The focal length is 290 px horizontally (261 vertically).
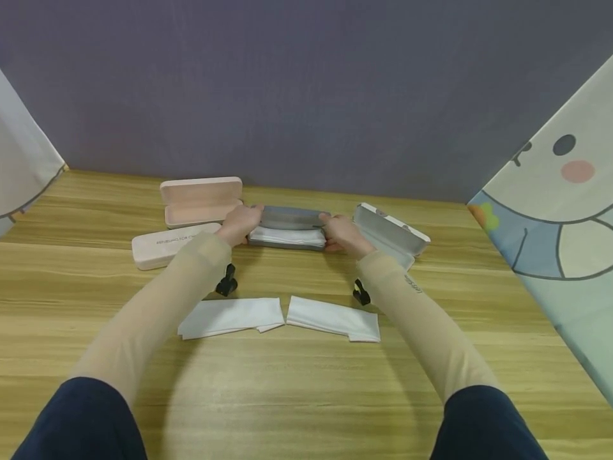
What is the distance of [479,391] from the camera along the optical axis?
30.1 centimetres

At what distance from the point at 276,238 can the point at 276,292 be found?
12.3 centimetres

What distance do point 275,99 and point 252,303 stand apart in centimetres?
38.6

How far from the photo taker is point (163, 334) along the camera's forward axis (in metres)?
0.301

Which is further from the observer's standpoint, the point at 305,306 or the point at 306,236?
the point at 306,236

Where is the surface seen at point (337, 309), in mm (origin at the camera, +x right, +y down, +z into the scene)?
(53, 150, 494)

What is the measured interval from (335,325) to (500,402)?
8.90 inches

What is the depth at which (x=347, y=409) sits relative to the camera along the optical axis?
1.281 feet

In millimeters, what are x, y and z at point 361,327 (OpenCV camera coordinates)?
(89, 175, 474)

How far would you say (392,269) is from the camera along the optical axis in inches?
16.22

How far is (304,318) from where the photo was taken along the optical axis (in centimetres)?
47.2

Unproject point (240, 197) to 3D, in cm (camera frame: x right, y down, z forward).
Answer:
(-14.7, -8.0, 63.2)

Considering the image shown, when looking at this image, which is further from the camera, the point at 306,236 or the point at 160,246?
the point at 306,236

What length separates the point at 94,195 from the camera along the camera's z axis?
1.892 feet

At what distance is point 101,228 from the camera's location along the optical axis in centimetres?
53.7

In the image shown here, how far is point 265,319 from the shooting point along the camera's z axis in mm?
450

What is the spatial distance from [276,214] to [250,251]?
3.97 inches

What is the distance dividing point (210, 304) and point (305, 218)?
0.867 ft

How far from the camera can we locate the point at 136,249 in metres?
0.470

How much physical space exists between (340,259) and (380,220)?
0.120m
